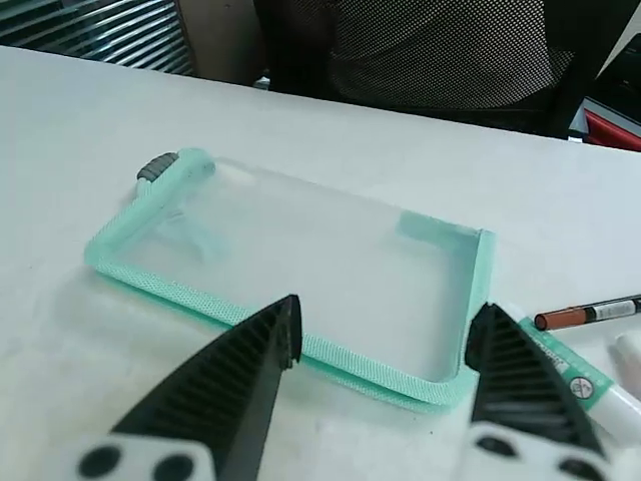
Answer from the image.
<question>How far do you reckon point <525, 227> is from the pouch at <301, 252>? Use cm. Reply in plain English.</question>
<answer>The segment joining point <525, 227> and the pouch at <301, 252> has a length of 15.6 cm.</answer>
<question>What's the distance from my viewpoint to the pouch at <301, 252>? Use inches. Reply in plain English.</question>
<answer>The pouch at <301, 252> is at a depth of 11.2 in.</answer>
